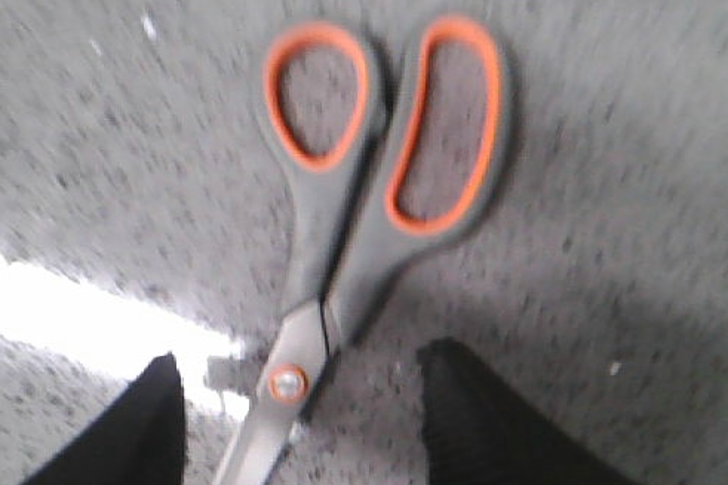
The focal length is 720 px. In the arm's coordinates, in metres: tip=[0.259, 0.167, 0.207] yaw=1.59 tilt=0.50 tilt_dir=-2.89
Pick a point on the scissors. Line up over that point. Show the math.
Scissors: pixel (356, 236)
Going straight down, the gripper lands at: (354, 354)
Error right in the image ≈ 0.002 m
Error up in the image ≈ 0.034 m
Image right, in the arm's axes = (cos(yaw), sin(yaw)) = (cos(1.59), sin(1.59)) = (-0.019, 1.000)
Image up, in the arm's axes = (-sin(yaw), cos(yaw)) = (-1.000, -0.019)
Move = error right × image right + error up × image up = 0.002 × (-0.019, 1.000) + 0.034 × (-1.000, -0.019) = (-0.034, 0.001) m
Goal = tip + move = (0.259, 0.167) + (-0.034, 0.001) = (0.225, 0.168) m
Length of the move = √((-0.034)² + 0.001²) = 0.034 m
Already lined up (within 0.02 m)? 0.034 ≥ 0.02, so no
